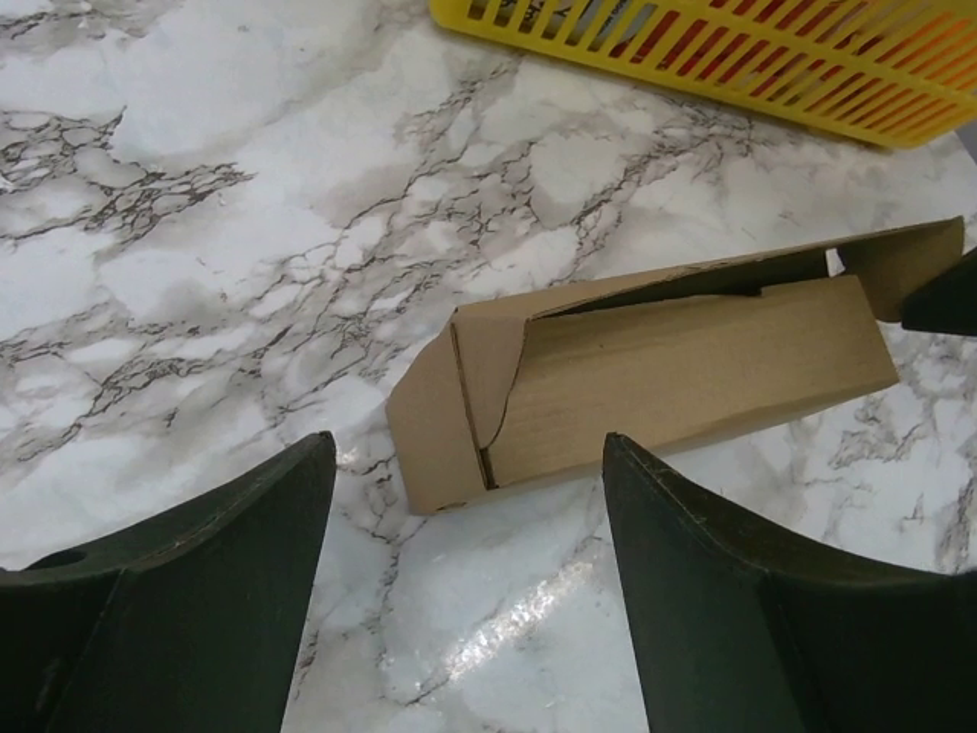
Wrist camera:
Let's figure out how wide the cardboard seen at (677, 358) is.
2.3 inches
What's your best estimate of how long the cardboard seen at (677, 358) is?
8.5 inches
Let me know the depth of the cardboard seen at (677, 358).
7.9 inches
